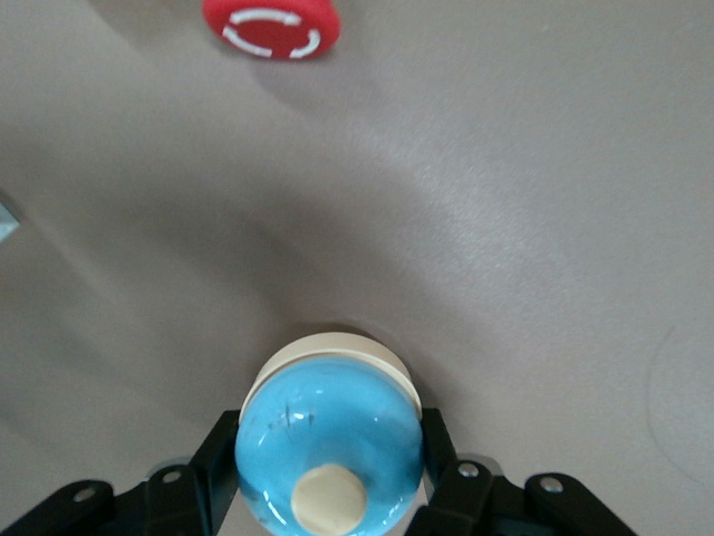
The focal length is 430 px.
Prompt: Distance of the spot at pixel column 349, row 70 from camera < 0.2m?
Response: yes

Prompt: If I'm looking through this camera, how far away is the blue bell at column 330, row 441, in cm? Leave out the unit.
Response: 11.7

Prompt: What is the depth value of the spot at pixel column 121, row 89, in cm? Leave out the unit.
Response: 14.2

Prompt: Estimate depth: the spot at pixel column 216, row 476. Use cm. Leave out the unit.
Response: 12.3

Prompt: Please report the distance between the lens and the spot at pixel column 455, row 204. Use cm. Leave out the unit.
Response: 14.9

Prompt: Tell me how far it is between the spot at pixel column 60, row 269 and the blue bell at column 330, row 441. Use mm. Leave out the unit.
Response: 113

